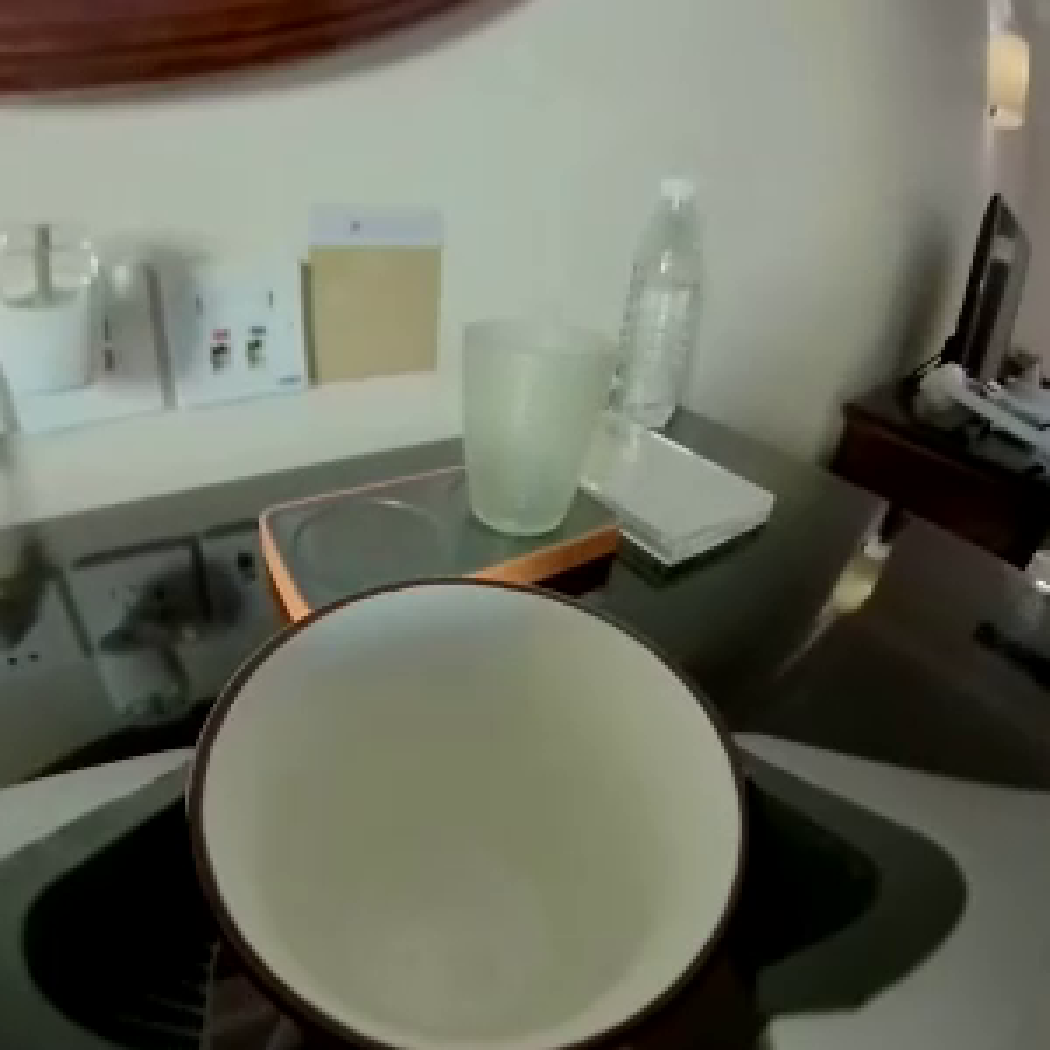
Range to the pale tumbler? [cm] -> From where the picture was taken, the pale tumbler is about 23.0cm away.
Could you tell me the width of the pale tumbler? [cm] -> The pale tumbler is approximately 6.0cm in width.
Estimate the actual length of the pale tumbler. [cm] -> Taking its longest dimension, the pale tumbler measures about 11.9cm.
